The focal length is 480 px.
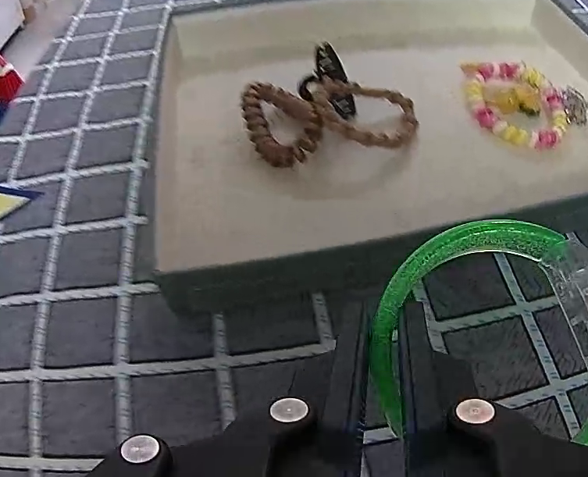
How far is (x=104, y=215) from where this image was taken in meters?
0.237

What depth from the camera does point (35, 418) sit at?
0.572ft

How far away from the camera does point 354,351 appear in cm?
9.5

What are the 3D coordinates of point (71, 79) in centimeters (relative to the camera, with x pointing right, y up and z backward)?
(-16.6, 10.9, -31.1)

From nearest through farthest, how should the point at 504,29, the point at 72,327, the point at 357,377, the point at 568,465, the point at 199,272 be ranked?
1. the point at 568,465
2. the point at 357,377
3. the point at 199,272
4. the point at 72,327
5. the point at 504,29

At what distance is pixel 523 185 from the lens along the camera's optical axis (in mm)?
229

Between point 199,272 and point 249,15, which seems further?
point 249,15

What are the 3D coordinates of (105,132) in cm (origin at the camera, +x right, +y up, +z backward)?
(-11.7, 6.1, -27.5)

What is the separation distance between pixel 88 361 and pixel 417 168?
0.183 m

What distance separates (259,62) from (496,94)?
15.4cm

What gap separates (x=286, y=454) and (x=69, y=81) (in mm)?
322

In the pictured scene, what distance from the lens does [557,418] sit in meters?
0.160

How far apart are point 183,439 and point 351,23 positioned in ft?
0.915

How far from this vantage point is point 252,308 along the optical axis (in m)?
0.201

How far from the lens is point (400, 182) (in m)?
0.235

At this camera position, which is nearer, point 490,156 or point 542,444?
point 542,444

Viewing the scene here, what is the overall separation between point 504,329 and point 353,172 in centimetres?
10.7

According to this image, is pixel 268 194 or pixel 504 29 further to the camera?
pixel 504 29

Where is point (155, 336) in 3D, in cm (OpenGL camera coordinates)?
(-5.9, -4.1, -19.6)

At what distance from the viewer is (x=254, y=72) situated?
298 millimetres

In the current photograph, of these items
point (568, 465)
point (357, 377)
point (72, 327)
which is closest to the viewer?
point (568, 465)

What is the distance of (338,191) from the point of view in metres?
0.233

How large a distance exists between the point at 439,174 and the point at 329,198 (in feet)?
0.192
